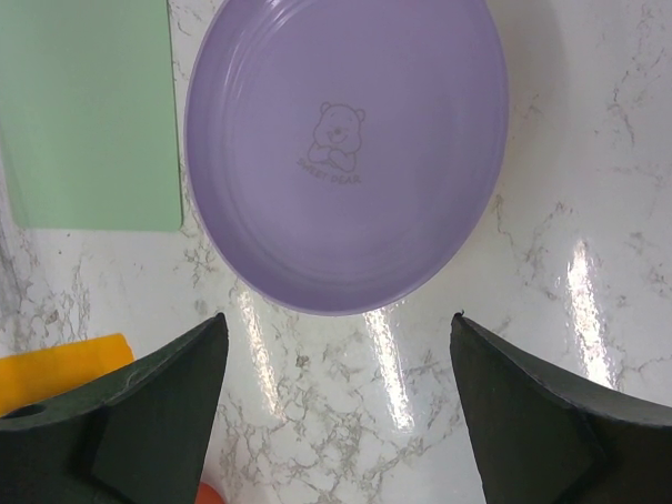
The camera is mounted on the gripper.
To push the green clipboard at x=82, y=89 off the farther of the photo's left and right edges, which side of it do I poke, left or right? left
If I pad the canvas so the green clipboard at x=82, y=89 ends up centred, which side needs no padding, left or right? right
